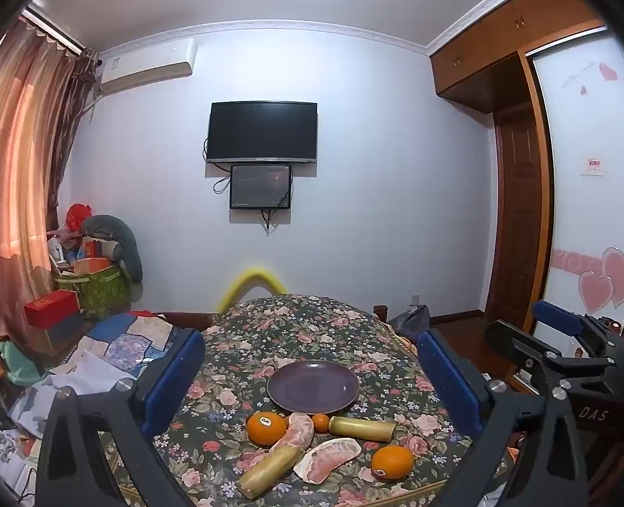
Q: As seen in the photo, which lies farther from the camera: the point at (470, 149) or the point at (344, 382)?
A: the point at (470, 149)
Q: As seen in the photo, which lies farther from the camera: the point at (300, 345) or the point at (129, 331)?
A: the point at (129, 331)
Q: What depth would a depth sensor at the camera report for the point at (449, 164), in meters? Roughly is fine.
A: about 1.8 metres
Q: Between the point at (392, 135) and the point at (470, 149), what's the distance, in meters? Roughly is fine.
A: about 0.8 metres
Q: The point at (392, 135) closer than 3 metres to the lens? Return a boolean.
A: true
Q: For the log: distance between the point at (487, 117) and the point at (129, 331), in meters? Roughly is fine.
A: about 3.2 metres
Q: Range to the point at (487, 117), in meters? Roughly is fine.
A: about 1.8 metres
